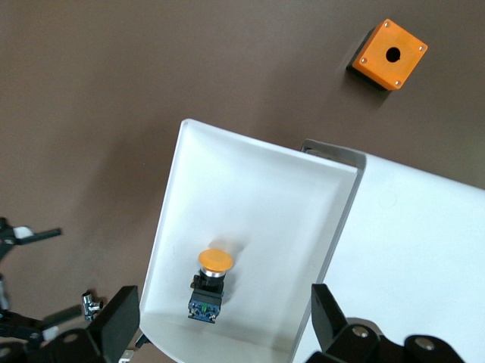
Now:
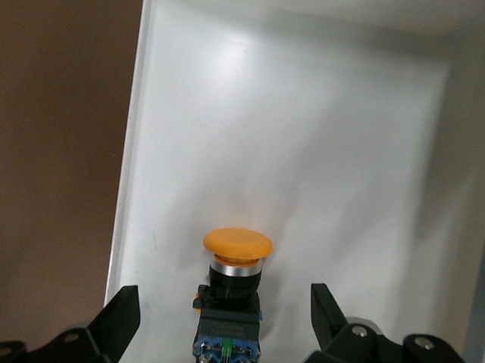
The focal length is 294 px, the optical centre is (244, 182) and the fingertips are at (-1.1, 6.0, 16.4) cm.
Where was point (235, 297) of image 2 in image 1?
[210, 285]
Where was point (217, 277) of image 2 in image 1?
[203, 275]
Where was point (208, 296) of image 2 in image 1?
[198, 281]
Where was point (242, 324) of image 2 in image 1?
[212, 298]
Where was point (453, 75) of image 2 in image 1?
[341, 186]
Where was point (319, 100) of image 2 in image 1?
[267, 191]
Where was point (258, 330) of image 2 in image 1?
[220, 301]
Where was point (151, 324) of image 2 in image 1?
[168, 289]
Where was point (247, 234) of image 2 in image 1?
[220, 255]
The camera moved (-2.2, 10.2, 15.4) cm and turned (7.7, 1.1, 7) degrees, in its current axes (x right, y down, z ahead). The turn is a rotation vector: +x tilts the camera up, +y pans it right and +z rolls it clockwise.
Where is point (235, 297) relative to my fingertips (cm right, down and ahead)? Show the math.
In image 1: (210, 285)
Lens distortion: small
Without the rotation = (210, 285) rotated by (-7.7, -1.1, -7) degrees = (218, 336)
Shift in y = 336 - 297 = 39 px
Pixels from centre = 336 - 182 = 154 px
Depth = (focal length * move down - pixels from centre * move ahead) / shift = (294 * 10.2 - 154 * 15.4) / 39 = (2998.8 - 2371.6) / 39 = 627.2 / 39 = 16.1 cm
Right of the camera = (x - centre x) * depth / focal length = (235 - 244) * 16.1 / 294 = -0.5 cm
Down from the camera = (y - centre y) * depth / focal length = (297 - 182) * 16.1 / 294 = 6.3 cm
Offset = (right, down, depth) - fingertips = (-0.5, 6.3, 16.1) - (-1.1, 6.0, 16.4) = (0.6, 0.3, -0.3) cm
Between the fingers? yes
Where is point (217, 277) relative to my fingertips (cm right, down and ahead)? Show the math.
In image 1: (203, 275)
Lens distortion: small
Without the rotation = (203, 275) rotated by (-7.7, -1.1, -7) degrees = (210, 326)
Shift in y = 326 - 277 = 49 px
Pixels from centre = 326 - 182 = 144 px
Depth = (focal length * move down - pixels from centre * move ahead) / shift = (294 * 10.2 - 144 * 15.4) / 49 = (2998.8 - 2217.6) / 49 = 781.2 / 49 = 15.9 cm
Right of the camera = (x - centre x) * depth / focal length = (217 - 244) * 15.9 / 294 = -1.5 cm
Down from the camera = (y - centre y) * depth / focal length = (277 - 182) * 15.9 / 294 = 5.1 cm
Offset = (right, down, depth) - fingertips = (-1.5, 5.1, 15.9) - (-1.1, 6.0, 16.4) = (-0.4, -0.9, -0.5) cm
Between the fingers? yes
